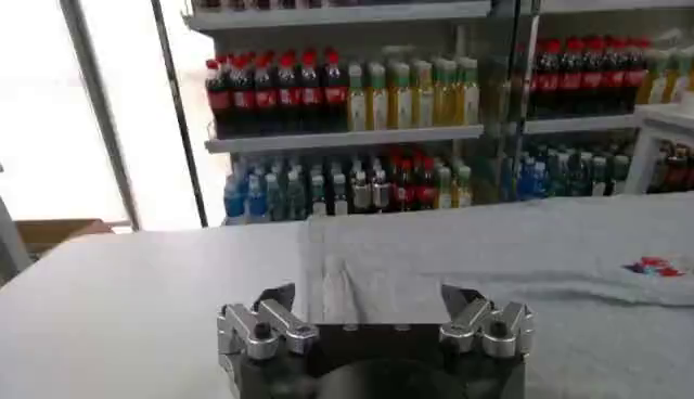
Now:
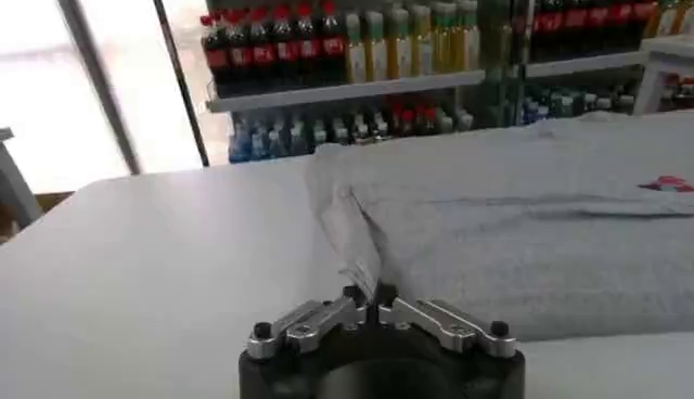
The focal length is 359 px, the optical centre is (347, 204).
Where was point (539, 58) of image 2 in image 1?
[537, 115]
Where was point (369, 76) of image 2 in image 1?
[369, 125]
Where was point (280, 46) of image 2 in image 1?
[282, 92]
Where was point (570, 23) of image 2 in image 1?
[567, 85]
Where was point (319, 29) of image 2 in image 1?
[322, 78]
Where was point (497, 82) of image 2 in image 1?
[495, 137]
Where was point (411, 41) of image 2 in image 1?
[411, 95]
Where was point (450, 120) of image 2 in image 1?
[448, 171]
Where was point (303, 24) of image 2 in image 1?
[306, 72]
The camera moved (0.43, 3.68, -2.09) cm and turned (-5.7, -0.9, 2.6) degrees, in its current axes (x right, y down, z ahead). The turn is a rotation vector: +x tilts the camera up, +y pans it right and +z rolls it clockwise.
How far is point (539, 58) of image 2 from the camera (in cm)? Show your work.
Same point in image 1: (537, 115)
Lens distortion: small
With the camera's turn undone = (537, 115) rotated by (5.7, 0.9, -2.6) degrees = (545, 66)
Parallax in y = 66 - 58 = 8 px, too small to triangulate
Depth ≈ 114.5 cm
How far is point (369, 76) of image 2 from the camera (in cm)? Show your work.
Same point in image 1: (369, 125)
Lens distortion: small
With the camera's turn undone = (369, 125) rotated by (5.7, 0.9, -2.6) degrees = (371, 85)
Parallax in y = 85 - 76 = 9 px, too small to triangulate
Depth ≈ 113.5 cm
